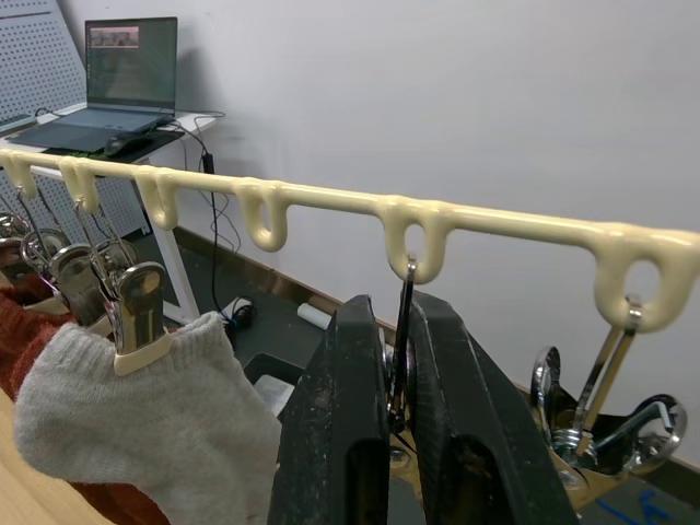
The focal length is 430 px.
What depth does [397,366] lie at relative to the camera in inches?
3.39

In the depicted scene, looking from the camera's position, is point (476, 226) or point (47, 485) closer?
point (476, 226)

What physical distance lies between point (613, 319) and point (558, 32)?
0.667 meters

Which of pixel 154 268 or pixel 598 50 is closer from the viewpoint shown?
pixel 154 268

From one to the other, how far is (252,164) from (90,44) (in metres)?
0.543

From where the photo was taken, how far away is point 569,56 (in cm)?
61.1

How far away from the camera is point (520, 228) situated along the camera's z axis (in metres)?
0.086

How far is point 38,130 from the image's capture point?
3.452 feet

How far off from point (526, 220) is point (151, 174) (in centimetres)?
10.0

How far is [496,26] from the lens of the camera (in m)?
0.648

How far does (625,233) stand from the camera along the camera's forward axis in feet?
0.254

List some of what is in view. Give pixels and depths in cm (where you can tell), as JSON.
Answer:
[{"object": "free clip", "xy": [404, 294], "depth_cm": 9.1}, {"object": "laptop", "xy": [126, 66]}]

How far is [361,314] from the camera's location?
8.4 centimetres

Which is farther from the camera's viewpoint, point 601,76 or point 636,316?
point 601,76

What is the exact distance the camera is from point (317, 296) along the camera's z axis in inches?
49.14

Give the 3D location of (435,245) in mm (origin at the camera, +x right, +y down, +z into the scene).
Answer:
(18, -3, 93)

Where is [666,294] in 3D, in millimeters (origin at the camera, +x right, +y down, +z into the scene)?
(59, 7, 78)

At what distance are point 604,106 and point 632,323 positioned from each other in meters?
0.662
